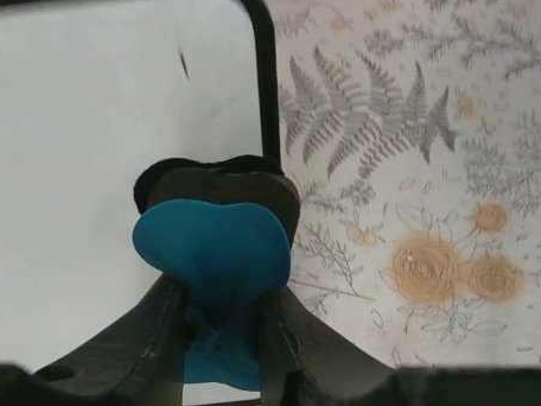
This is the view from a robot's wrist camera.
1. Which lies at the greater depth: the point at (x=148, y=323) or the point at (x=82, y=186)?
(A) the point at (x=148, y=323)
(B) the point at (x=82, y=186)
B
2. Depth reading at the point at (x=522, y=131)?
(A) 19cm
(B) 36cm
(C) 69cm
B
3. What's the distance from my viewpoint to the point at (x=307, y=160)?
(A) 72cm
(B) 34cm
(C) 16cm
B
